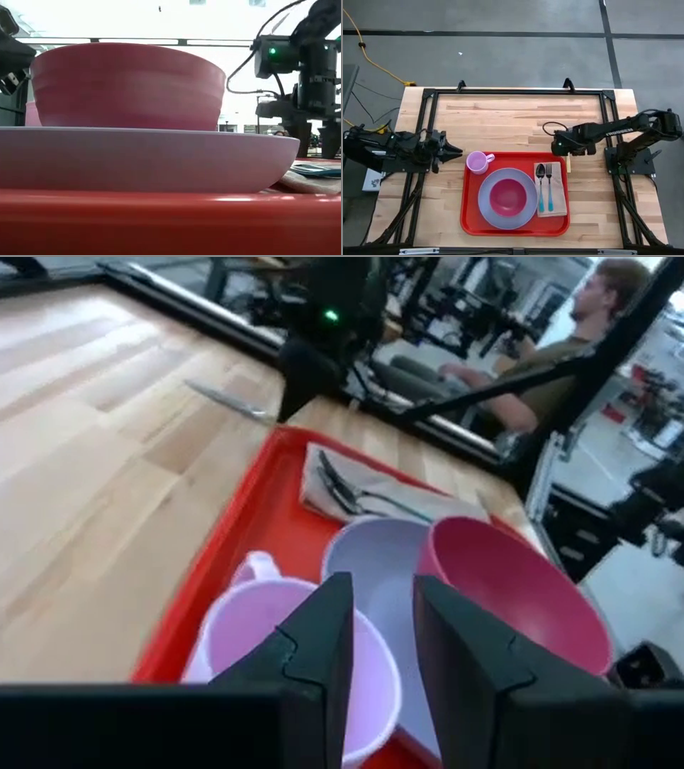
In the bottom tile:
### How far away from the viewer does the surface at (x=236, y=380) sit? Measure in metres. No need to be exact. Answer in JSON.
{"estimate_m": 0.63}

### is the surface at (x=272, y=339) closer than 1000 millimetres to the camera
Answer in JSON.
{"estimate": true}

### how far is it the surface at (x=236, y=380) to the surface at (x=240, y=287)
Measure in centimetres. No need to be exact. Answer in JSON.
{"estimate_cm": 166}

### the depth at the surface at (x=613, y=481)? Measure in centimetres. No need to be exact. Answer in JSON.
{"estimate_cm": 447}

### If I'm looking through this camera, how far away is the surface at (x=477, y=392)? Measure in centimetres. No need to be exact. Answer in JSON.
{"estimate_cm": 74}

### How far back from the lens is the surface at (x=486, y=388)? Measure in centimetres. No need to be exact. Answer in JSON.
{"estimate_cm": 73}

